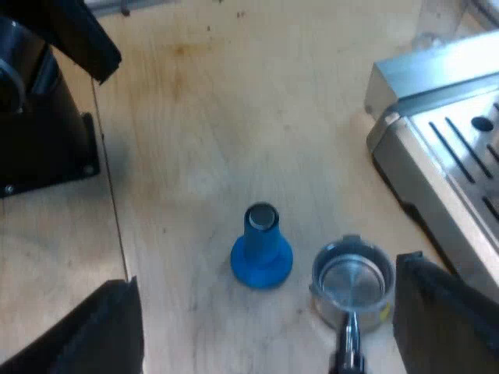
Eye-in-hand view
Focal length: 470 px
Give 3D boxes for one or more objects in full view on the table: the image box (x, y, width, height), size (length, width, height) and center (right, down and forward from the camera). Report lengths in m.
blue coffee tamper: [231, 203, 61, 86], [0.048, 0.037, 0.071], [0.009, 0.048, 0.358] m

